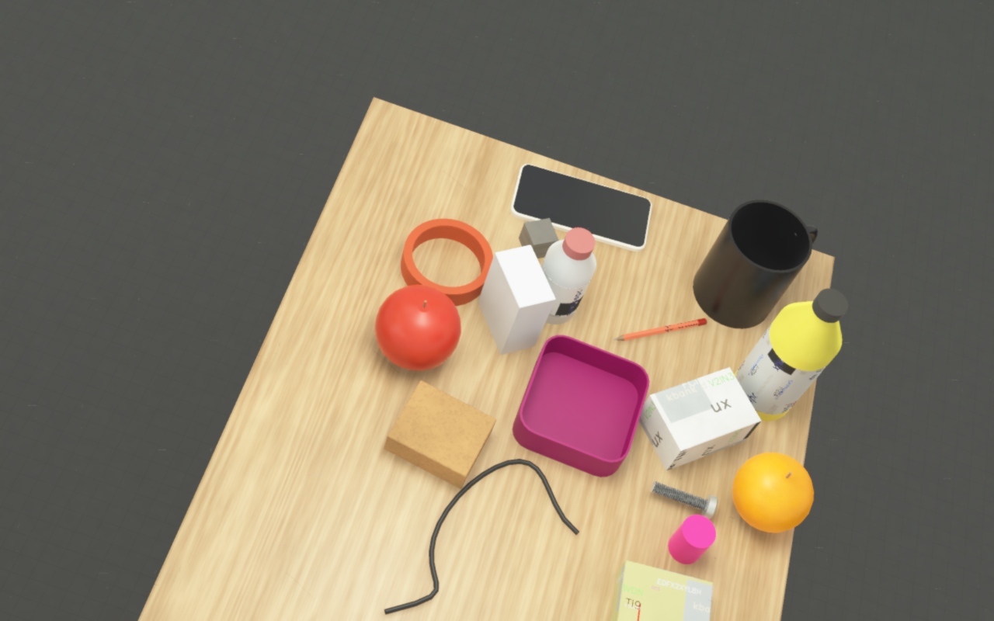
depth at the bottle @ (x=569, y=272):
4 feet
distance from camera to the bolt @ (x=687, y=498):
4 feet
the box @ (x=439, y=434) depth (from camera):
4 feet
farther of the point at (x=731, y=204) and the point at (x=392, y=573):
the point at (x=731, y=204)
the point at (x=975, y=601) or the point at (x=719, y=204) in front:
the point at (x=975, y=601)
more remote of the point at (x=867, y=18) and the point at (x=217, y=101):
the point at (x=867, y=18)
